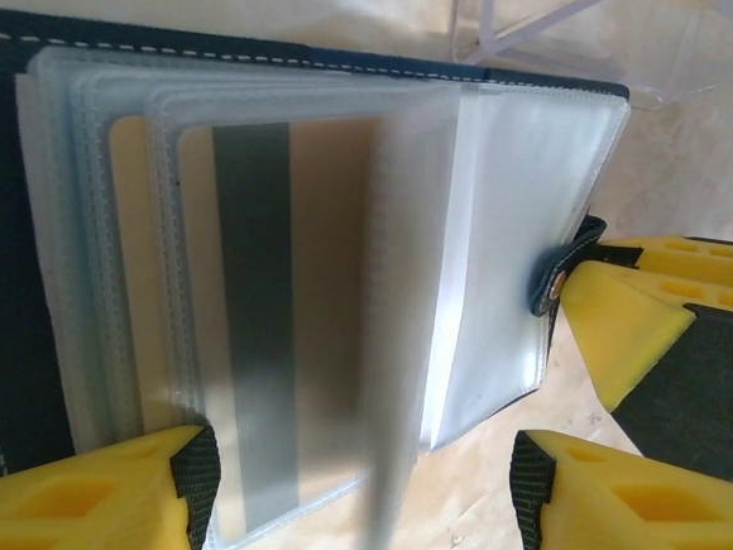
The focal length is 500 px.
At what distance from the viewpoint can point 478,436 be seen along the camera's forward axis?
6.76 inches

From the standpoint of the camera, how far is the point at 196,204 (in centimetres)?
7.7

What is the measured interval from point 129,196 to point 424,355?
7.6cm

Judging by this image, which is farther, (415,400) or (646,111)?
(646,111)

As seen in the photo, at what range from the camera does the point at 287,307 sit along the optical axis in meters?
0.094

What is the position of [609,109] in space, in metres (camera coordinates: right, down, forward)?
(0.064, -0.043, 0.130)

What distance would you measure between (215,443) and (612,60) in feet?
0.502

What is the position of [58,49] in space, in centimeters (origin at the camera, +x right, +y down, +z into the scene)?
(-4.1, -3.0, 6.4)

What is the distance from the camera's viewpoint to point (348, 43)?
0.096 m

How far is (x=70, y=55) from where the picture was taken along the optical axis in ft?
0.210

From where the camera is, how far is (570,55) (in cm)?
13.8

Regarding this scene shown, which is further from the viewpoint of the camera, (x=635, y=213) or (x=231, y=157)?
(x=635, y=213)

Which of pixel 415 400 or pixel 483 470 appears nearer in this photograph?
pixel 415 400

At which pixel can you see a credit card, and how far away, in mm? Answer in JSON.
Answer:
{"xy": [278, 316], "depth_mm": 94}

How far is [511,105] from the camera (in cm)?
10.9

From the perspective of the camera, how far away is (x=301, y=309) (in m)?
0.097

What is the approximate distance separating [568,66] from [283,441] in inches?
4.89
